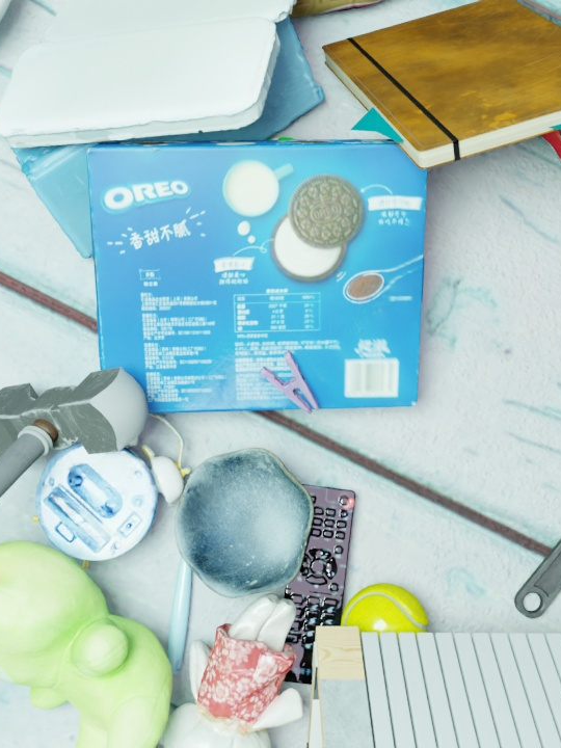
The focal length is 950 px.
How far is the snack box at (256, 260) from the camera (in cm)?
70.0
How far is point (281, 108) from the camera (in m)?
0.706
